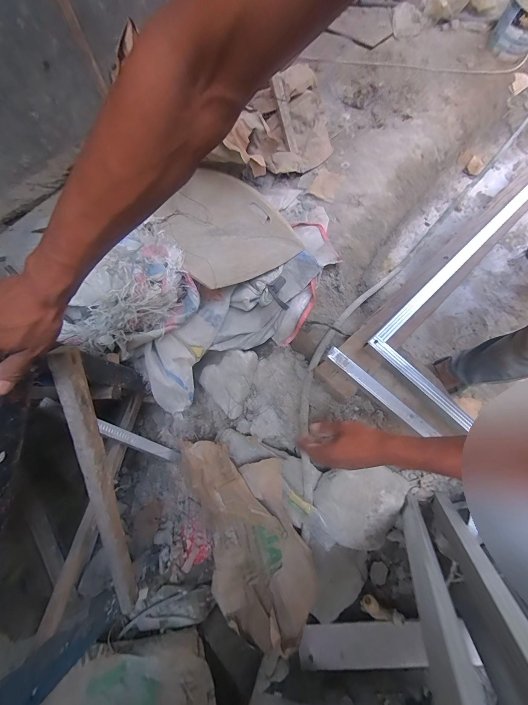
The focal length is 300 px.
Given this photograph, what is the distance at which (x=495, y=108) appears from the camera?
132.4 centimetres

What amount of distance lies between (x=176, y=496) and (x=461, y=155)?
67.57 inches

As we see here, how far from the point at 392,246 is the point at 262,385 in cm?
79.0

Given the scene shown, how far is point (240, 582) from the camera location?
2.236 feet

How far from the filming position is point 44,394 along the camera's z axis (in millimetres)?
580

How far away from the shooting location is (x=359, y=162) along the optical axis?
106.9 cm

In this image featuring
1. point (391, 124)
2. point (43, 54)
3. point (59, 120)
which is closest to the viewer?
point (43, 54)

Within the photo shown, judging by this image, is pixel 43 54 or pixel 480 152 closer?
pixel 43 54

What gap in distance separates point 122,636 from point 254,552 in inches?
16.62

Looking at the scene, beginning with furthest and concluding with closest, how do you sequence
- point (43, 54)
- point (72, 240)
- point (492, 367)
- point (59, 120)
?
point (59, 120), point (43, 54), point (492, 367), point (72, 240)

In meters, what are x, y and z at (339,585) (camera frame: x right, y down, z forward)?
(0.167, 0.518, 0.660)

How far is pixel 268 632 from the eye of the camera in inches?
23.88

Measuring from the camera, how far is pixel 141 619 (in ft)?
2.517

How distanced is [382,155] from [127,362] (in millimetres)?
1110

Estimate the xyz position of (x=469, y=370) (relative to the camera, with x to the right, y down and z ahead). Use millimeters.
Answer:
(563, 50, 811)

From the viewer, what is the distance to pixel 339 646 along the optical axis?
0.648 m

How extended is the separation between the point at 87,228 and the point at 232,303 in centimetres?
51.9

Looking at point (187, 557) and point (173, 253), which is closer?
point (173, 253)

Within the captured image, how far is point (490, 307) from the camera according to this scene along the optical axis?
107.1 centimetres

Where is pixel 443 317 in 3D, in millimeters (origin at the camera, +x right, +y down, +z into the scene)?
(636, -123, 1052)

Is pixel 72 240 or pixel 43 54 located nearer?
pixel 72 240

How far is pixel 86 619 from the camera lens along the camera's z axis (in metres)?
0.519

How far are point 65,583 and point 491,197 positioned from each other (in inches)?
71.90
